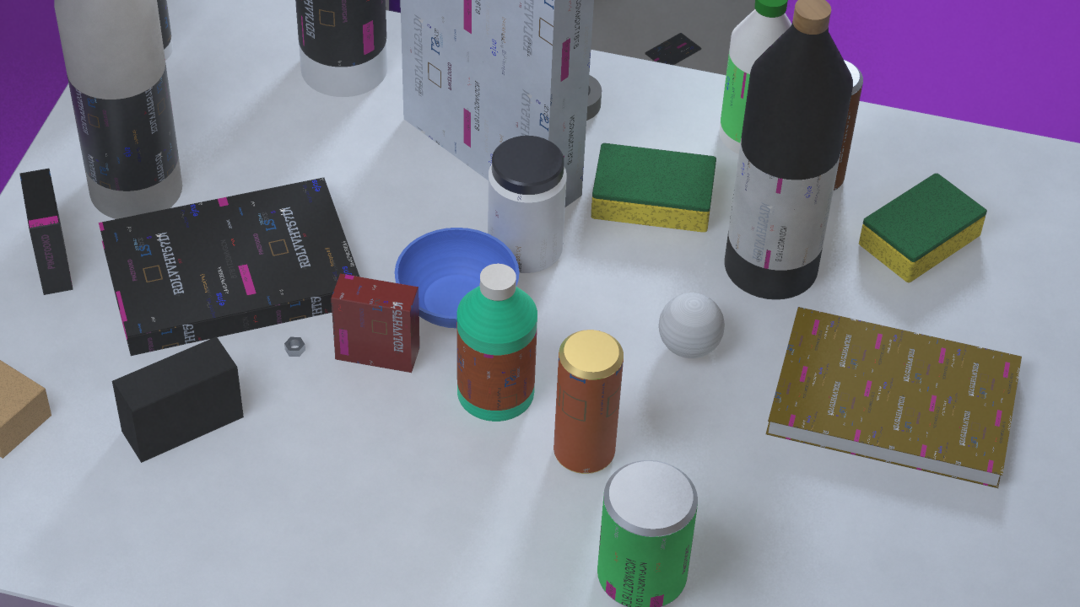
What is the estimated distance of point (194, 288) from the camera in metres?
1.88

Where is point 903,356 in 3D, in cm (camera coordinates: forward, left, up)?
(185.5, -32.3, -4.7)

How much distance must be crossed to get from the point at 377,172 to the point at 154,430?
1.277ft

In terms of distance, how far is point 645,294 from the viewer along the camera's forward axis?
1921 millimetres

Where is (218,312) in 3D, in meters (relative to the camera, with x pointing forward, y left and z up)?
(1.858, 0.286, -0.008)

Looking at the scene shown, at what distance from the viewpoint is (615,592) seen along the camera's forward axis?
168.1 centimetres

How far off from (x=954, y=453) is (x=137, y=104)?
78.1cm

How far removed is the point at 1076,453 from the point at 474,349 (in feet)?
1.74

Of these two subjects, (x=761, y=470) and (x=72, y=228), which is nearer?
(x=761, y=470)

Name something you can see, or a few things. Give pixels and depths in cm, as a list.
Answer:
- sponge (653, 187): 196.6 cm
- bottle (496, 346): 174.2 cm

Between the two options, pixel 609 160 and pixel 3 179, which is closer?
pixel 609 160

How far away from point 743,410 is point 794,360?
0.07 m

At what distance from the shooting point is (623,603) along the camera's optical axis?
1.69 meters

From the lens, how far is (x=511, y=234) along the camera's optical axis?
74.51 inches

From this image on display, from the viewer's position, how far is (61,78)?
3.48 m

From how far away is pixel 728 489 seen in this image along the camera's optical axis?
177.4cm

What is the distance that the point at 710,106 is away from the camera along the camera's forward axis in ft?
6.87

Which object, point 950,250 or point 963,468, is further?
point 950,250
